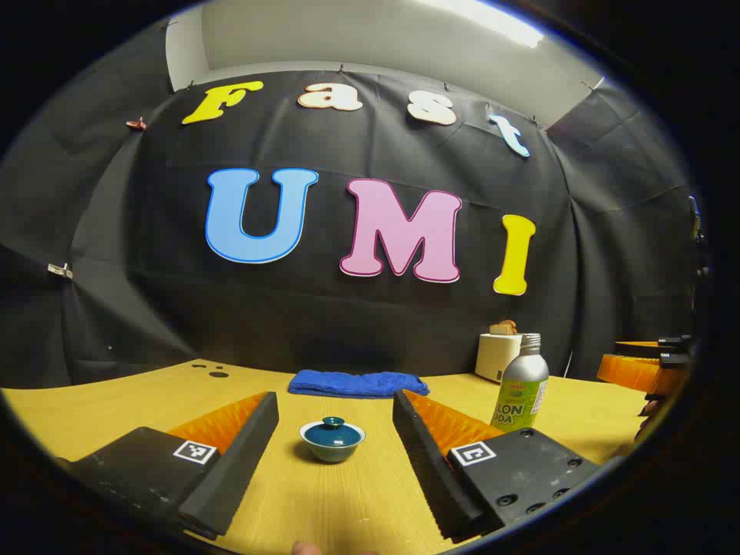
The distance between the lens and the point at <517, 284> is 81.3 centimeters.
The point at <408, 317> sits 74.1 centimeters from the camera.
Measured from the camera, the point at <346, 231> is 71.0 centimeters away.
Seen from the camera, the point at <531, 167> lies further off than the point at <284, 229> by about 17.2 centimeters.
The point at <255, 392> is at a depth of 45.1 centimeters.
